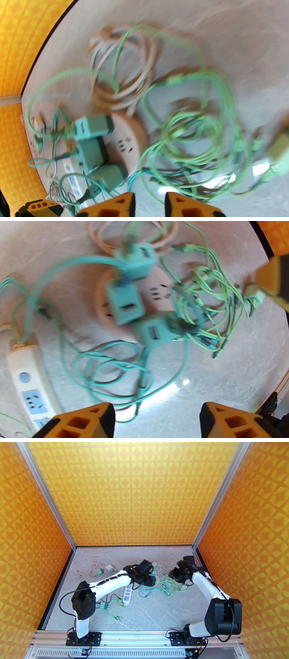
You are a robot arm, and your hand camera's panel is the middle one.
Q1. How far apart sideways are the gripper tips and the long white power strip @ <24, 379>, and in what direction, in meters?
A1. 0.165 m to the left

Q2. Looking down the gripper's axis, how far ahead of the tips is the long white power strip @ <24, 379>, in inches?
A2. 1.5 in

